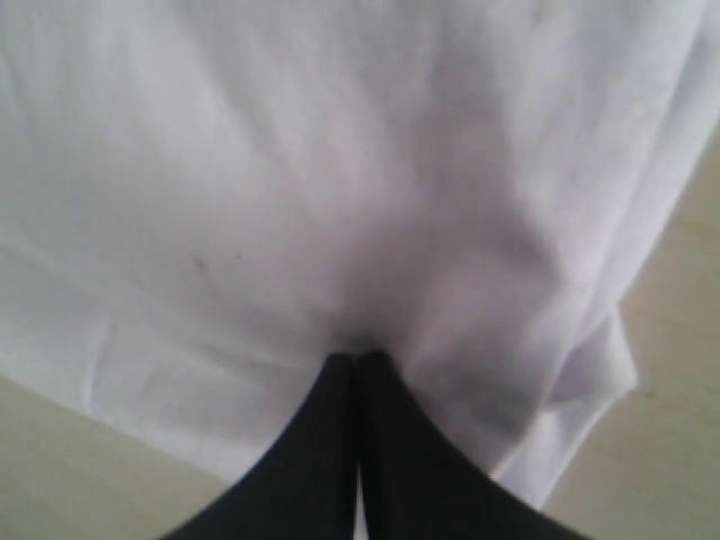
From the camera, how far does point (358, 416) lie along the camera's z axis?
0.321 ft

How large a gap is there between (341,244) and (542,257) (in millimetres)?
39

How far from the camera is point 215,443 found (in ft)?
0.476

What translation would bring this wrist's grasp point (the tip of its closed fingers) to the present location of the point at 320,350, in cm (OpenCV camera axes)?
(-1.0, -1.0, 0.5)

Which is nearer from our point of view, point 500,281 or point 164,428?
point 500,281

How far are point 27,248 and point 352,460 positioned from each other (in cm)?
12.0

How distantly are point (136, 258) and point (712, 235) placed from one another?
0.120 m

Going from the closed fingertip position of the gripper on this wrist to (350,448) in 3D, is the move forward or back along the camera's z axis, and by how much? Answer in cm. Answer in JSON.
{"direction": "back", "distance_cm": 3.2}

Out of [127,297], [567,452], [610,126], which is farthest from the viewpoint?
[127,297]

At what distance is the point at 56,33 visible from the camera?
0.123 metres

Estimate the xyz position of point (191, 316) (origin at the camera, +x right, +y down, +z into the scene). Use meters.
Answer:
(-0.041, 0.017, 0.136)

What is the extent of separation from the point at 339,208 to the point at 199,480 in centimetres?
10.4

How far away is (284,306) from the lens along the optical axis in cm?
12.4

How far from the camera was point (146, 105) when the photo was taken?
12.0cm

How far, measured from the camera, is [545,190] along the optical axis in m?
0.097

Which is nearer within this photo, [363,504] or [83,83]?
[363,504]

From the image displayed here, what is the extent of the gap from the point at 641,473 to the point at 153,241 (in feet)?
0.379

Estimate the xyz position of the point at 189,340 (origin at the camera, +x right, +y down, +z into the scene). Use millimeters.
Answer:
(-42, 24, 140)

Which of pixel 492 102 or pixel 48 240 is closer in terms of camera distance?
pixel 492 102

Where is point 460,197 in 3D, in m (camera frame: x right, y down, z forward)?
(0.019, -0.009, 0.103)

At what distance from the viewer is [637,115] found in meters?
0.090

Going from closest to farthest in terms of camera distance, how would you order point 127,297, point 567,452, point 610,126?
point 610,126
point 567,452
point 127,297

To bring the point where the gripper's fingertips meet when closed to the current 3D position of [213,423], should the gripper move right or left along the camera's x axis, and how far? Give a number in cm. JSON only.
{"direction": "left", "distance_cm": 3.9}

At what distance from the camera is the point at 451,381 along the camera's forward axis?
11.5 cm

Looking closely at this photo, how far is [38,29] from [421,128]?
0.293ft

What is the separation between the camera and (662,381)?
0.333 feet

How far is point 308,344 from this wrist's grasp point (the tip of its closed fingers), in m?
0.018
